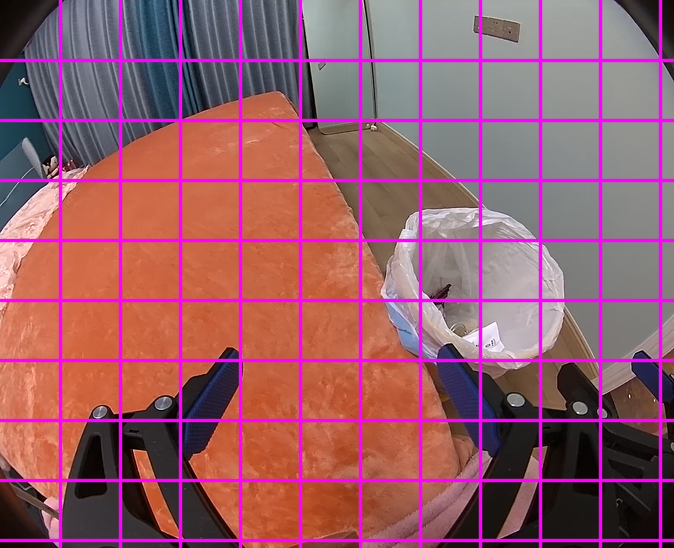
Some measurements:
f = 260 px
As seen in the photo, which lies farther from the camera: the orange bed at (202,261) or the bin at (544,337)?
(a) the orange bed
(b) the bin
(a) the orange bed

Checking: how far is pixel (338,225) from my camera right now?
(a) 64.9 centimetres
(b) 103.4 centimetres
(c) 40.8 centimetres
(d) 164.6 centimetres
(c) 40.8 centimetres

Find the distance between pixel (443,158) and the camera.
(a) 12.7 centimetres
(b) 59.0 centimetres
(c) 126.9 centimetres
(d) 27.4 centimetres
(c) 126.9 centimetres

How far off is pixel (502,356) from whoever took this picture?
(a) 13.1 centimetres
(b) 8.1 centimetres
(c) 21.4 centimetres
(c) 21.4 centimetres

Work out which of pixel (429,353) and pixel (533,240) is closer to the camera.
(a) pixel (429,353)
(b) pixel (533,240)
(a) pixel (429,353)

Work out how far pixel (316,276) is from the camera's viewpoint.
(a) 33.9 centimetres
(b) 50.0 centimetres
(a) 33.9 centimetres

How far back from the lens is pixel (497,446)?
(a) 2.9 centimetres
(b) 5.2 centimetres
(b) 5.2 centimetres

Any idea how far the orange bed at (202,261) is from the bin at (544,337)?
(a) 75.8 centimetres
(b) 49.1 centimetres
(b) 49.1 centimetres

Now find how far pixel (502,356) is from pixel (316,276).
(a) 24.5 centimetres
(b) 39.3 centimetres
(a) 24.5 centimetres

